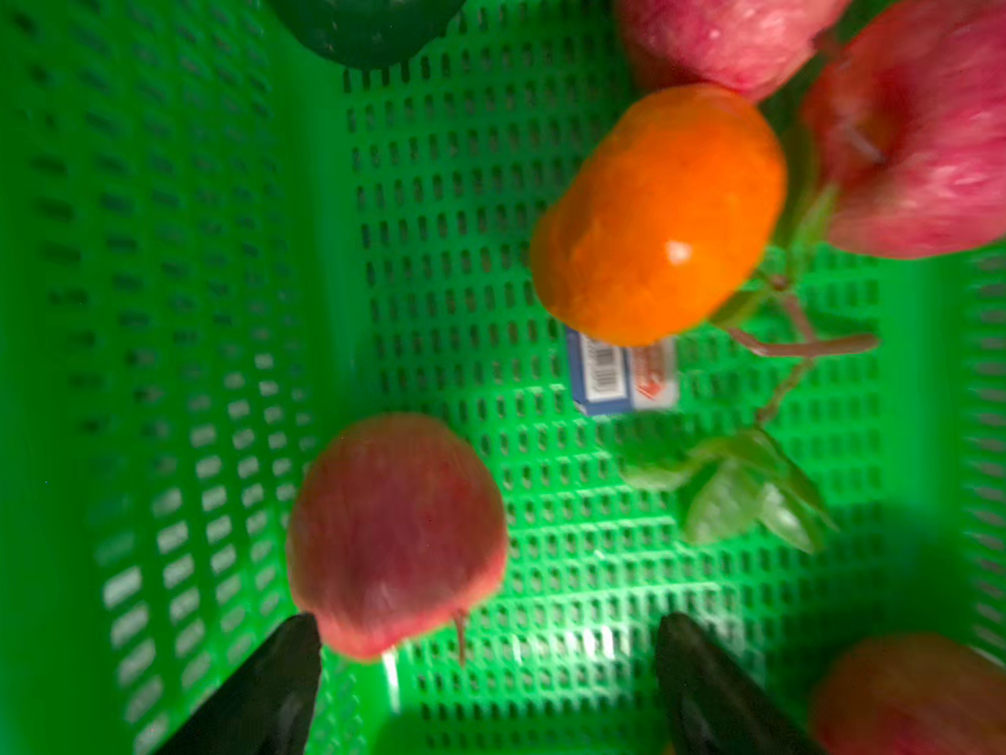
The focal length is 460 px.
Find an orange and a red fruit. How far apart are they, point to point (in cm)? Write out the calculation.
Orange: pixel (649, 242), depth: about 9.8 cm
Red fruit: pixel (400, 574), depth: about 10.9 cm
Difference in the image plane: about 9.0 cm
Depth difference = 10.9 - 9.8 = 1.1 cm
Distance = sqrt(difference in the image plane^2 + depth difference^2) = sqrt(9.0^2 + 1.1^2) = 9.1 cm
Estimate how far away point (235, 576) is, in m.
0.114
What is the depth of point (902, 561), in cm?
15.7
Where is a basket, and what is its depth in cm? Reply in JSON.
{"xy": [187, 239], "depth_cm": 10.5}
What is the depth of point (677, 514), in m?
0.157
